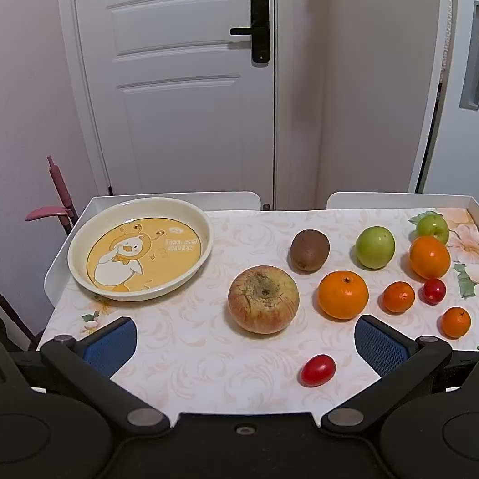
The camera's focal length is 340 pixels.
To spot the plate at pixel (140, 248) near the beginning of an edge-to-edge sweep of the photo, should the sweep begin at the left or right edge?
=> Left.
Turning the picture 90 degrees clockwise into portrait, which half would hold the orange at pixel (342, 295), the top or bottom?
=> Bottom.
